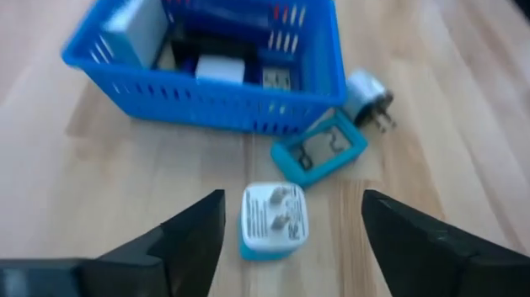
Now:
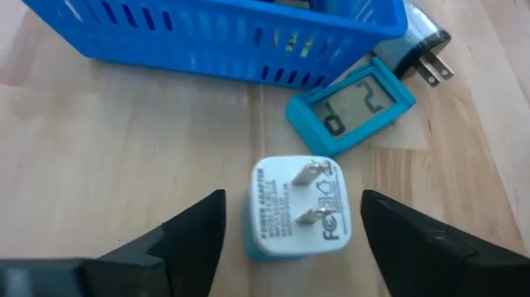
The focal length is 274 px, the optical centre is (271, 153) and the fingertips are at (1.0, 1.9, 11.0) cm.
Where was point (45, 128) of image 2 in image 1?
[97, 166]
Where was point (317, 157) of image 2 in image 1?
[286, 183]
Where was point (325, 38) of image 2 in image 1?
[293, 105]
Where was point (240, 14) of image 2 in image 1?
[234, 92]
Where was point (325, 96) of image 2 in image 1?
[301, 140]
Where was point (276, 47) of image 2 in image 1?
[261, 109]
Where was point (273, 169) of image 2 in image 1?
[256, 191]
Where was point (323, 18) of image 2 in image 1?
[290, 94]
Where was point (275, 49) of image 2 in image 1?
[260, 110]
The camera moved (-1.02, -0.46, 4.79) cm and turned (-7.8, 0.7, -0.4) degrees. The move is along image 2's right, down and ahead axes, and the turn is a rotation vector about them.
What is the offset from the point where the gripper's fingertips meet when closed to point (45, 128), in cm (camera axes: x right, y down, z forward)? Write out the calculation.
Match in image 1: (97, 166)
Lens distortion: small
Without the rotation = (97, 166) rotated by (7.8, -0.7, 0.4) degrees = (92, 127)
Parallax in x = 92 - 45 = 47 px
Pixels from centre = 92 - 271 = -179 px
Depth = (focal length · move right - pixels from centre · move ahead) / parallax = (274 · (-1.02) - (-179) · 4.79) / 47 = (-279.48 - (-857.41)) / 47 = 577.93 / 47 = 12.3 cm
Right of the camera ≈ -10.3 cm
Down from the camera ≈ -1.1 cm
Offset = (right, down, depth) - fingertips = (-10.3, -1.1, 12.3) - (1.0, 1.9, 11.0) = (-11.3, -3.0, 1.3) cm
Would closing now pinch that exact spot? no
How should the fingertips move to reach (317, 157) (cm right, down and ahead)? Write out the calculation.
Match in image 1: (286, 183)
Lens distortion: small
Without the rotation = (286, 183) rotated by (7.8, -0.7, 0.4) degrees = (282, 146)
Parallax in x = 282 - 317 = -35 px
Pixels from centre = 282 - 271 = 11 px
Depth = (focal length · move right - pixels from centre · move ahead) / parallax = (274 · (-1.02) - 11 · 4.79) / (-35) = (-279.48 - 52.69) / (-35) = -332.17 / (-35) = 9.5 cm
Right of the camera = (x - centre x) · depth / focal length = (317 - 271) · 9.5 / 274 = 1.6 cm
Down from the camera = (y - centre y) · depth / focal length = (157 - 153) · 9.5 / 274 = 0.1 cm
Offset = (right, down, depth) - fingertips = (1.6, 0.1, 9.5) - (1.0, 1.9, 11.0) = (0.6, -1.8, -1.5) cm
Would closing now pinch that exact spot? no
